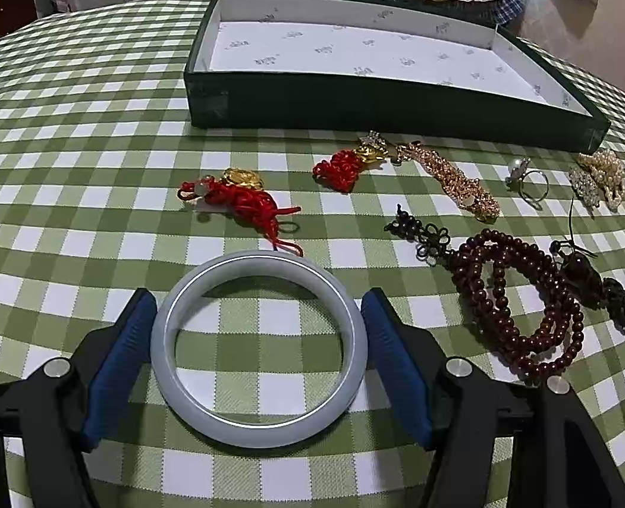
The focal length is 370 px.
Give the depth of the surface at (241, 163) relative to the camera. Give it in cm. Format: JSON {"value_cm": 17.9}
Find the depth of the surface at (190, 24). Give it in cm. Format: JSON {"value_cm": 30.7}
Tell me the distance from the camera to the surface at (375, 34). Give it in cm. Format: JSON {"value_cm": 32.5}
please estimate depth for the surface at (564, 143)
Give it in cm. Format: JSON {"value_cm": 23.3}
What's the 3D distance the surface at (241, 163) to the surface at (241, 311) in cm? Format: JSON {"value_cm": 8.3}
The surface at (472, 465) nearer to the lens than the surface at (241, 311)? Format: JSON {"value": true}
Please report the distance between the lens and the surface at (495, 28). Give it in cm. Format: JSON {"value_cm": 34.3}
